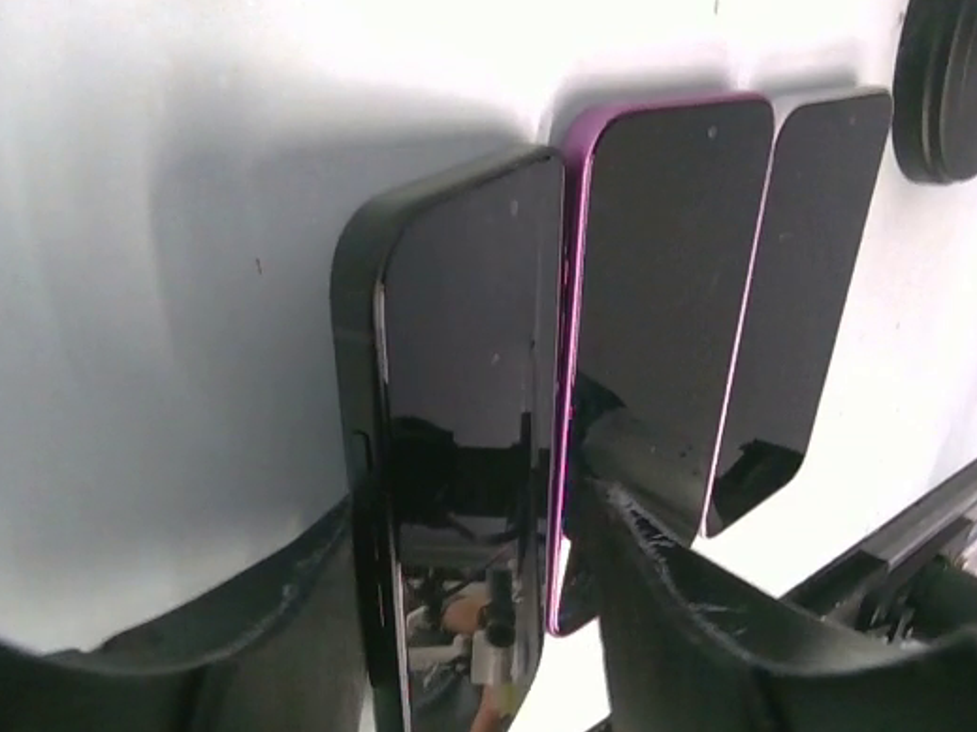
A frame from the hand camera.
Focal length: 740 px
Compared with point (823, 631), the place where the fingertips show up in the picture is higher.
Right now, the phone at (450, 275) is 4.7 centimetres from the gripper tips.
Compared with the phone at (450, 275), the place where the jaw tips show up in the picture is lower.
